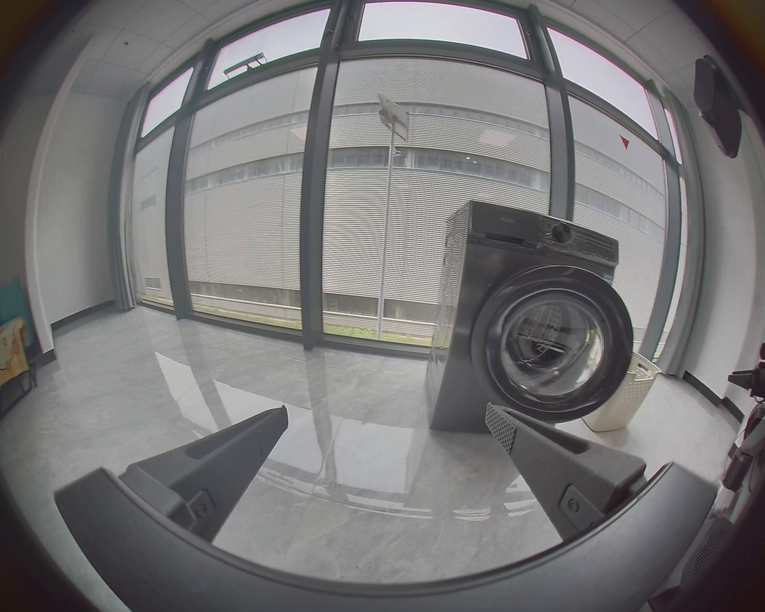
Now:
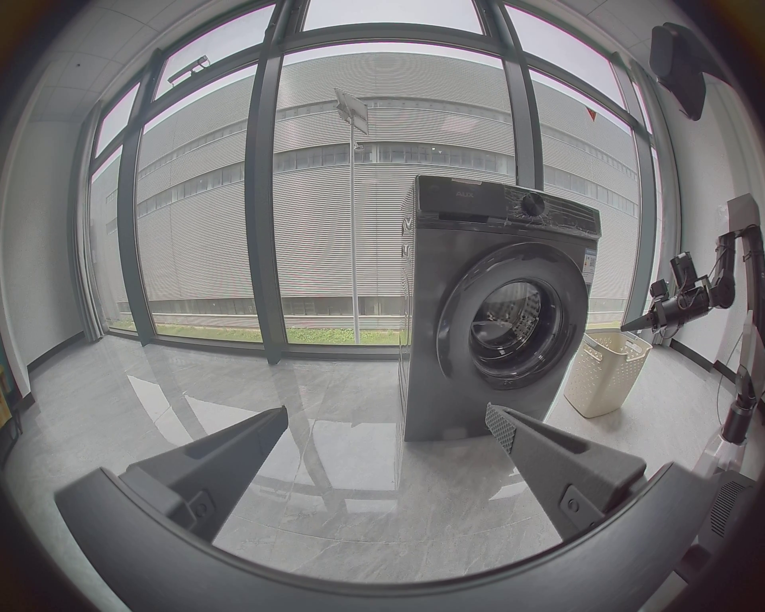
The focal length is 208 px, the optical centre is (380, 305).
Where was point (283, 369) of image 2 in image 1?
[318, 356]
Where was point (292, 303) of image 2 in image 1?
[331, 296]
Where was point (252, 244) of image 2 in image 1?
[302, 238]
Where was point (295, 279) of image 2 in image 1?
[337, 275]
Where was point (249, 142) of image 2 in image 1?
[308, 142]
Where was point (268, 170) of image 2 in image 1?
[323, 169]
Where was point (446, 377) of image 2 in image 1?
[475, 371]
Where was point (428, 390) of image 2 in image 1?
[458, 382]
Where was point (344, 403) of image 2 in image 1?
[375, 391]
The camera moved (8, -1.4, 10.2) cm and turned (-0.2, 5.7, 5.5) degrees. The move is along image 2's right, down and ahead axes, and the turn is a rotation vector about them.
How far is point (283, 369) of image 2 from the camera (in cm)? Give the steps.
Match in image 1: (318, 356)
Lens distortion: too large to triangulate
Depth by eye ≈ 110.1 cm
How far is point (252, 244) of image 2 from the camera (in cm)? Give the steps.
Match in image 1: (302, 238)
Lens distortion: too large to triangulate
Depth by eye ≈ 93.4 cm
